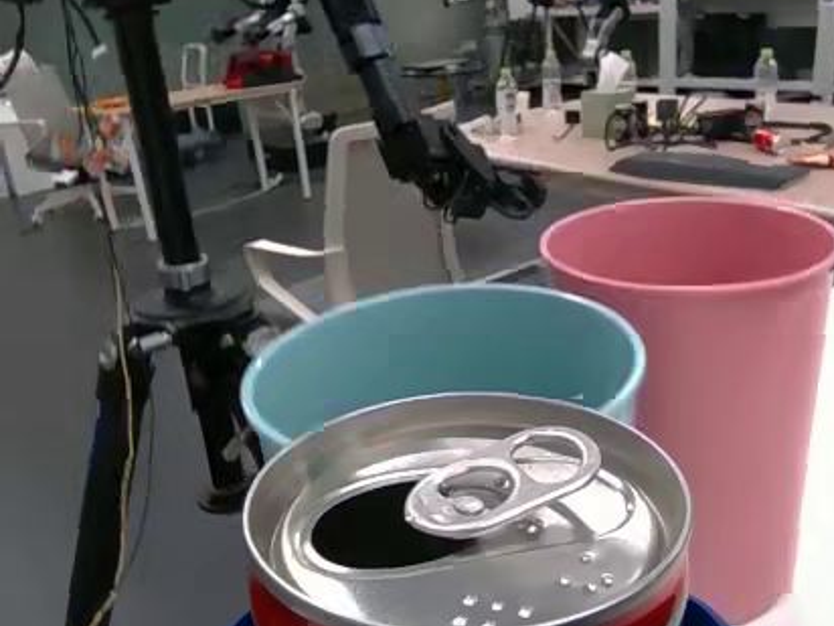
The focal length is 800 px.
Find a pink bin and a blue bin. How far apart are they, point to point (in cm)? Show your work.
Pink bin: at (699, 375), depth ≈ 39.3 cm
Blue bin: at (448, 367), depth ≈ 40.5 cm
Difference across the image ≈ 12.5 cm
Depth difference = 40.5 - 39.3 = 1.2 cm
Distance = sqrt(difference across the image^2 + depth difference^2) = sqrt(12.5^2 + 1.2^2) = 12.6 cm
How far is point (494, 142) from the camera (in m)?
2.397
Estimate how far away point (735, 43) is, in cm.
702.0
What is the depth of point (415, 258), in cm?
204.9
